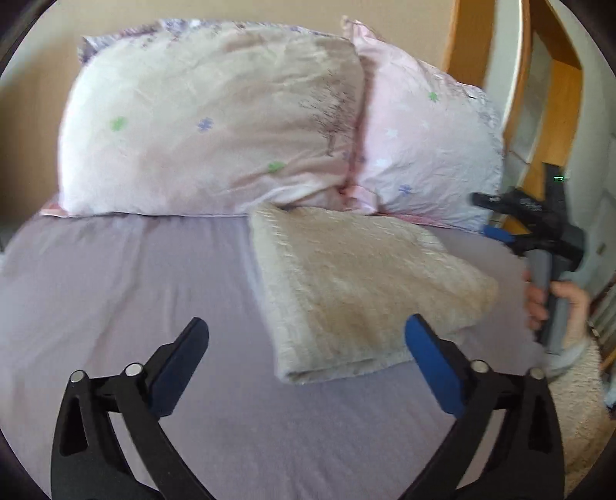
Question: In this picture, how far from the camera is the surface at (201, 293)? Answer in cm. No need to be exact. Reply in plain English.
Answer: The range from the camera to the surface at (201, 293) is 22 cm.

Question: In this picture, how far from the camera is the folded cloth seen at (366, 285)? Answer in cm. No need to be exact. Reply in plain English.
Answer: The range from the camera to the folded cloth seen at (366, 285) is 20 cm.

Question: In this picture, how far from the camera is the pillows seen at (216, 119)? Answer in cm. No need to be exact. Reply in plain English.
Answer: The range from the camera to the pillows seen at (216, 119) is 26 cm.

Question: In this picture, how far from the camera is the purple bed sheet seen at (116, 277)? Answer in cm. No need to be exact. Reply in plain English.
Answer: The range from the camera to the purple bed sheet seen at (116, 277) is 20 cm.

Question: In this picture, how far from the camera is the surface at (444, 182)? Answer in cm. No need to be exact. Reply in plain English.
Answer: The range from the camera to the surface at (444, 182) is 40 cm.

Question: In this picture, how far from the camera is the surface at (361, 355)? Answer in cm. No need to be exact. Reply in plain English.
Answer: The range from the camera to the surface at (361, 355) is 16 cm.

